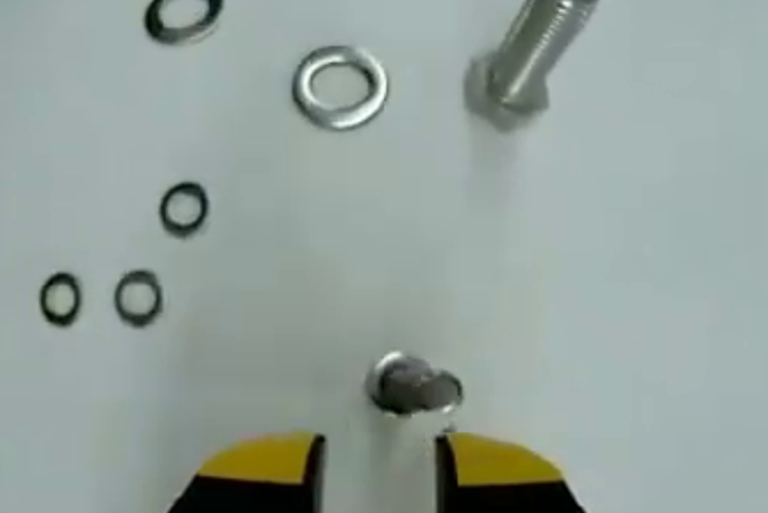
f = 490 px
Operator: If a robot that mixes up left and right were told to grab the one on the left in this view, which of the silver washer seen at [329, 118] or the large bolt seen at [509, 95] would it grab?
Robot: the large bolt
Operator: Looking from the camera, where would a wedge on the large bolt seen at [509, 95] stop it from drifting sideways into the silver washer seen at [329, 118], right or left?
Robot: left
